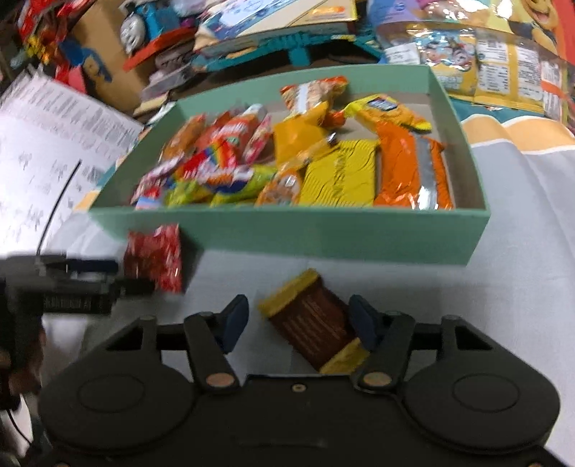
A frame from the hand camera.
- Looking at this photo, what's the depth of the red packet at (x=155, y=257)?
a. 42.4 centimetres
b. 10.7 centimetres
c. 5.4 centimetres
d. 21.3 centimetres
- d.
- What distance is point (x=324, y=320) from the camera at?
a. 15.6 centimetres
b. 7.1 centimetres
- a.
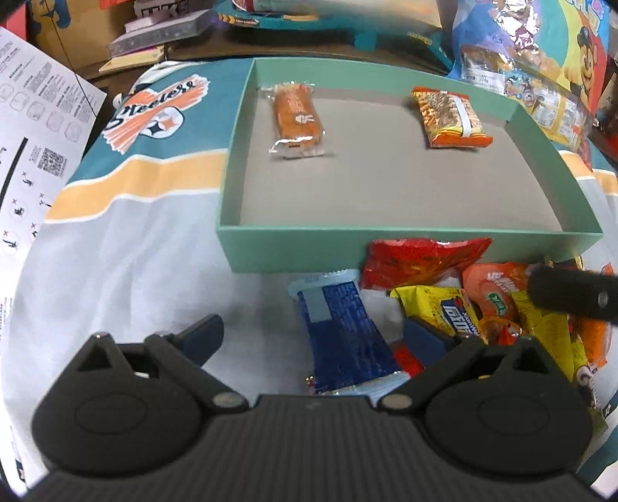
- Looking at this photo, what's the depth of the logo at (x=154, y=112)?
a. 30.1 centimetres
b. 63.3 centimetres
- a.
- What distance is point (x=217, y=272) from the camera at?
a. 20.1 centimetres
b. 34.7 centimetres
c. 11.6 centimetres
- a.
